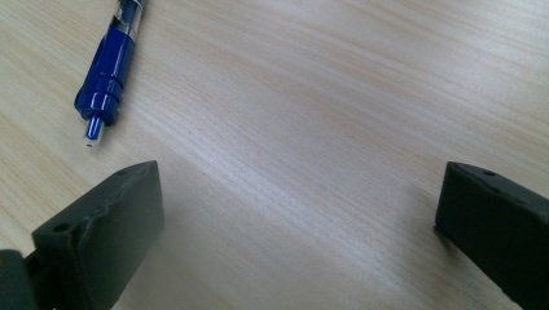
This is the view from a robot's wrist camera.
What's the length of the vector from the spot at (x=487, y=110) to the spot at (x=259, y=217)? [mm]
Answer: 110 mm
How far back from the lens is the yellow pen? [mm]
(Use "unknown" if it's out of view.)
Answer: unknown
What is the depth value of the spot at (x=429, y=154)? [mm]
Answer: 113 mm
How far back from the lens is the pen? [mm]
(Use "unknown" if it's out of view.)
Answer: 116 mm
